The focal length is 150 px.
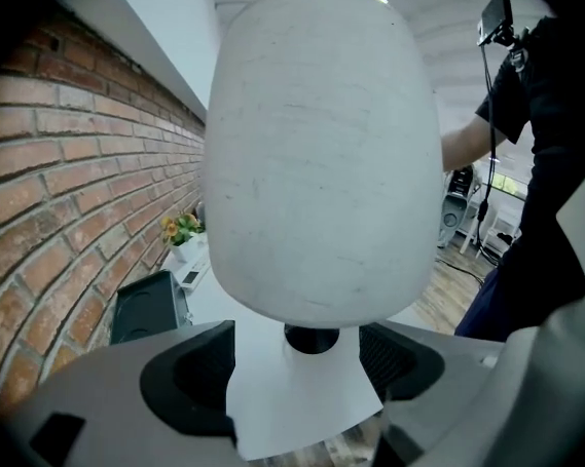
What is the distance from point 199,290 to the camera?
1.140 ft

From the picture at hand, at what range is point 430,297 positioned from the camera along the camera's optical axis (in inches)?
42.22

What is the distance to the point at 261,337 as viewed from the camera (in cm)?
24.8

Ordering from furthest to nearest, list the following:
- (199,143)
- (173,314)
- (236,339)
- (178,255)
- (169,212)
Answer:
1. (199,143)
2. (169,212)
3. (178,255)
4. (236,339)
5. (173,314)

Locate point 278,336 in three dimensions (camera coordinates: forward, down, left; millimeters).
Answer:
(249, 184, 28)

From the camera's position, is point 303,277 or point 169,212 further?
point 169,212

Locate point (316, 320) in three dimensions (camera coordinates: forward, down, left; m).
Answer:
(0.067, 0.041, -0.011)

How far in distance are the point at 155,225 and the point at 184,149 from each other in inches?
26.06

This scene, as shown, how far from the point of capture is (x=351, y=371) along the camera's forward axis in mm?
183

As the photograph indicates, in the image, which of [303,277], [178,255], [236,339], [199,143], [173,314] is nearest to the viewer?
[303,277]

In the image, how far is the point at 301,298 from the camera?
66mm

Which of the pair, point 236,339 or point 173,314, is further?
point 236,339

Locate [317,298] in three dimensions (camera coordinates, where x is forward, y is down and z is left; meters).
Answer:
(0.065, 0.028, -0.011)

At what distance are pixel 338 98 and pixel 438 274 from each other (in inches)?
81.42

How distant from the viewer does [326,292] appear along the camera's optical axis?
6.3cm

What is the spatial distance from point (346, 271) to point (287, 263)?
2.5 centimetres

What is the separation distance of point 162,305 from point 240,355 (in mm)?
163

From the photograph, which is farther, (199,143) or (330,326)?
(199,143)

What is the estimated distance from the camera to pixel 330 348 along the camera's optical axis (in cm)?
22.1

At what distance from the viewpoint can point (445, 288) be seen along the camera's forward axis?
1.107 m

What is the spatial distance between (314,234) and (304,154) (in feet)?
0.094

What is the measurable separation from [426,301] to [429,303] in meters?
0.034

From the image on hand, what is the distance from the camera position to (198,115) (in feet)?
3.263
